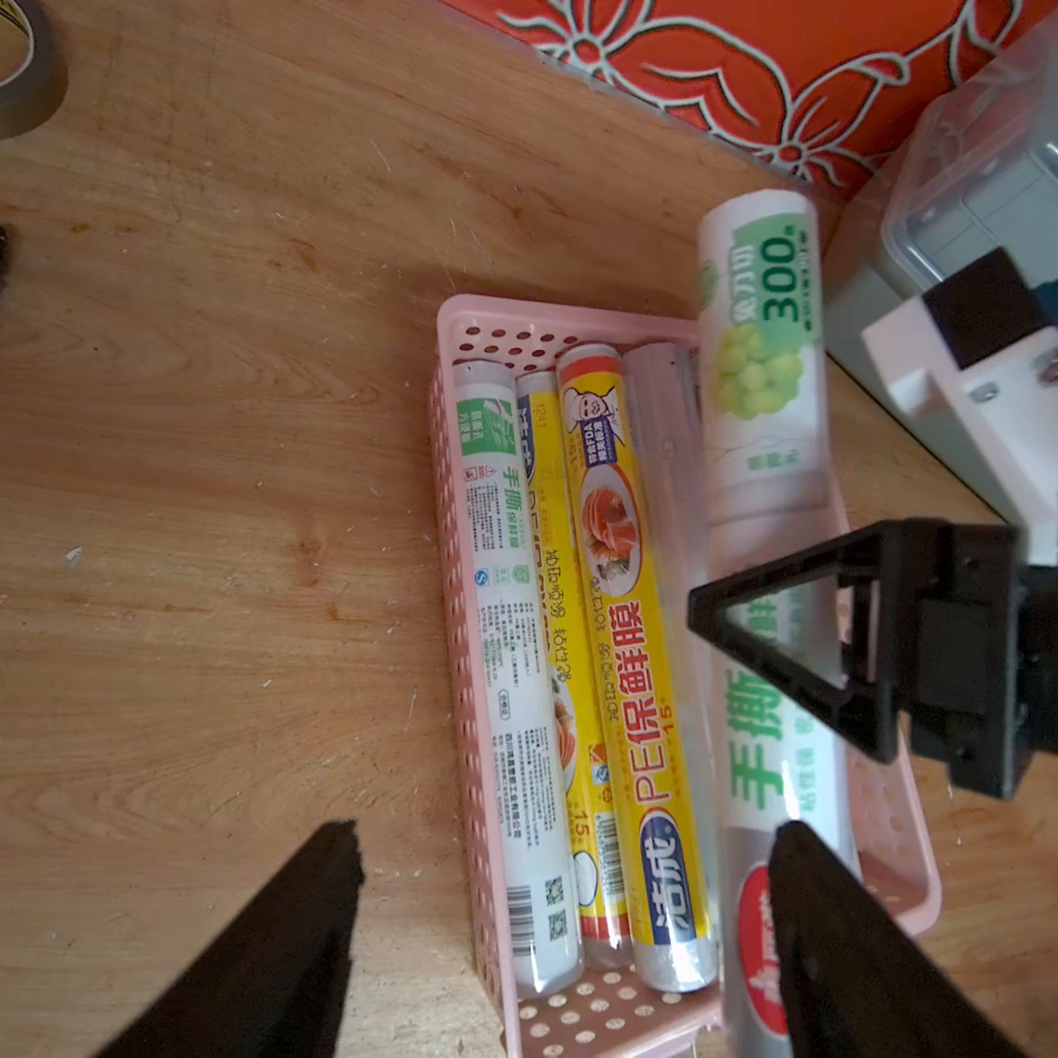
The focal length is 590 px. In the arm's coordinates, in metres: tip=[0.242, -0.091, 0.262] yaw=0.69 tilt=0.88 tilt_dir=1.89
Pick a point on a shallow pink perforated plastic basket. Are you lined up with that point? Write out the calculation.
Shallow pink perforated plastic basket: pixel (609, 1016)
Spot straight below the gripper: (363, 770)
Gap right in the image ≈ 0.109 m
Gap up in the image ≈ -0.097 m
Image right, in the arm's axes = (cos(yaw), sin(yaw)) = (cos(0.69), sin(0.69)) = (0.771, 0.637)
Image up, in the arm's axes = (-sin(yaw), cos(yaw)) = (-0.637, 0.771)
Move = gap right · image right + gap up · image up = 0.109 · (0.771, 0.637) + (-0.097) · (-0.637, 0.771) = (0.146, -0.005) m
New position = tip + move = (0.242, -0.091) + (0.146, -0.005) = (0.388, -0.096) m
Length of the move = √(0.146² + (-0.005)²) = 0.146 m
Lined up (within 0.02 m)? 0.146 ≥ 0.02, so no
